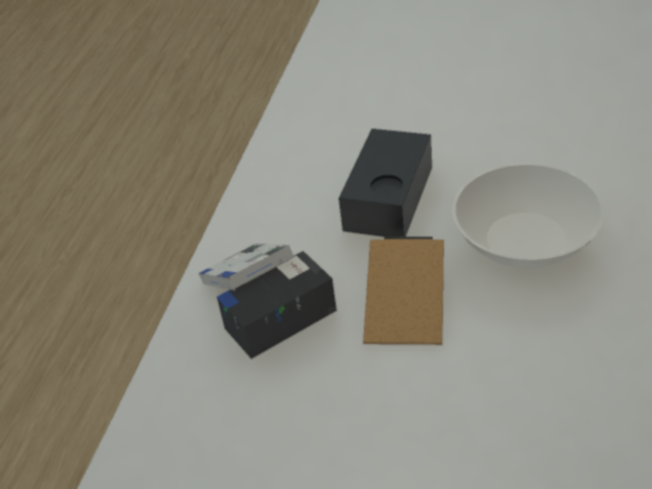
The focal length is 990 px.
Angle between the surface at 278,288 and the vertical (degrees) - 90°
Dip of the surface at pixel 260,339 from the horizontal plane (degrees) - 90°
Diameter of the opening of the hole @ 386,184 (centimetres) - 3 centimetres
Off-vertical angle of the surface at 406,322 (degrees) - 78°
